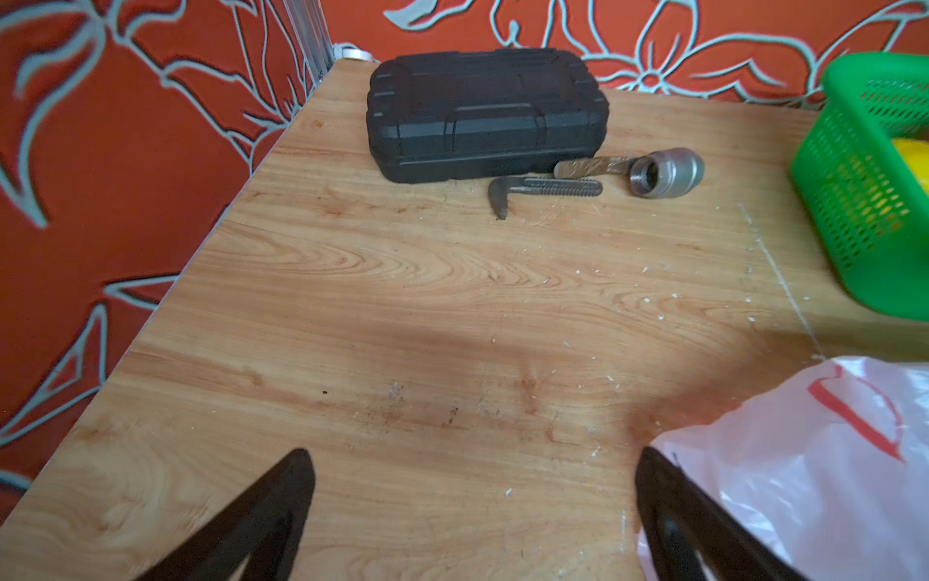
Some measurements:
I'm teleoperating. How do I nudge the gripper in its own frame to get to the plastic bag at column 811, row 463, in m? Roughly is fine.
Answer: right 0.17 m, down 0.06 m, forward 0.05 m
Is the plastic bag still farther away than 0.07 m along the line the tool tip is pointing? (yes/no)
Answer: no
